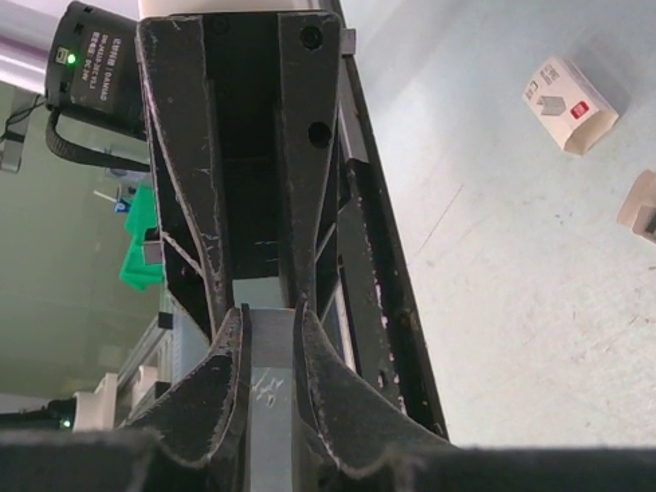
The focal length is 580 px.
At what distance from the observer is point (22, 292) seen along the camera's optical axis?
1.78m

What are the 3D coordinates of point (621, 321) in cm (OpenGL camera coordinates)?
(14.4, -3.7, -29.7)

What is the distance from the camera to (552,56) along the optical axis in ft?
1.14

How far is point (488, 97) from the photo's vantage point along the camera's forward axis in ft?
1.36

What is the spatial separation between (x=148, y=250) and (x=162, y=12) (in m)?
0.09

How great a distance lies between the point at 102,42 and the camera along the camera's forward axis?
0.28 metres

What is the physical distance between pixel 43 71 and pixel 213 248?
0.773 feet

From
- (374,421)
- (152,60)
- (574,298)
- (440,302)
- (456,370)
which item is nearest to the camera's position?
(374,421)

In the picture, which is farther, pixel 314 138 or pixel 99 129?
pixel 99 129

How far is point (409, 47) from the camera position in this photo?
1.688 ft

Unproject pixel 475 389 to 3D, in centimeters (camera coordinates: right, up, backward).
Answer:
(9.0, -8.9, -36.6)

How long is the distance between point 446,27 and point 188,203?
0.36 meters

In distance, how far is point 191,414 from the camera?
0.08m

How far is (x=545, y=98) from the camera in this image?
1.129 feet

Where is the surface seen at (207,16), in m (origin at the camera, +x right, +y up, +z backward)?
(-0.042, 0.080, -0.198)

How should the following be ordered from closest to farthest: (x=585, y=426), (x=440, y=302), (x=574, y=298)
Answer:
(x=585, y=426) < (x=574, y=298) < (x=440, y=302)

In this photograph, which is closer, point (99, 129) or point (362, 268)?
point (99, 129)

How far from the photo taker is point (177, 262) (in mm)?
202

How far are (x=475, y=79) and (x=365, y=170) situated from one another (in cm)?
13.9

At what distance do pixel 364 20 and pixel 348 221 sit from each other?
0.718 feet

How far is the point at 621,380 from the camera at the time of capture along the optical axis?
290 mm

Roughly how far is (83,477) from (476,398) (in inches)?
14.13

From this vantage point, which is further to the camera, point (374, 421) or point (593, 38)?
point (593, 38)
